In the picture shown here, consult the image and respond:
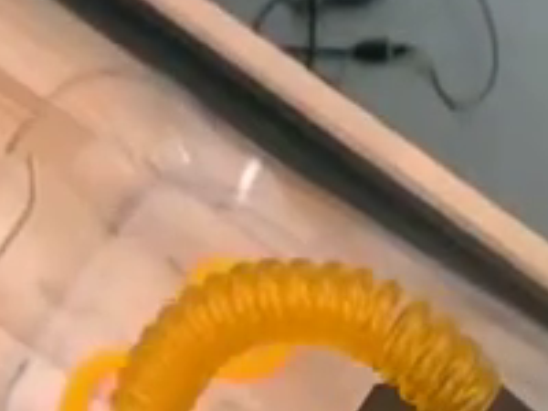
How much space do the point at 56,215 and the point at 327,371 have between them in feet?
0.452

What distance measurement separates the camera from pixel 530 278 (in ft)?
1.240

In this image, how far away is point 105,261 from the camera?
396mm

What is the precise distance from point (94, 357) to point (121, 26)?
14.8 centimetres

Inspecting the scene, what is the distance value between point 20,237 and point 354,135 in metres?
0.153

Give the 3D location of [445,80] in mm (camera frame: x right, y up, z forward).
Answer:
(251, 179, 1292)

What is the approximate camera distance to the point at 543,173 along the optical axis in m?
1.262

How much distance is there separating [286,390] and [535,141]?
981mm

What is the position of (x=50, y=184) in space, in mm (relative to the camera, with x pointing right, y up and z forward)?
(-98, 8, 403)

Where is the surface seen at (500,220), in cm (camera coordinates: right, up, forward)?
(10.1, -0.7, 38.9)

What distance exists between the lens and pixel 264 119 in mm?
398

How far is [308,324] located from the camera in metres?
0.109

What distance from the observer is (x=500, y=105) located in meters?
1.283

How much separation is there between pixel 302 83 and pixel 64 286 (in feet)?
0.450

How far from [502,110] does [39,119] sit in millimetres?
981

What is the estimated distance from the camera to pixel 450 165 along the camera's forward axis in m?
1.267

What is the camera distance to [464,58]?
4.256ft

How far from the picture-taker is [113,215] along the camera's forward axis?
1.312ft
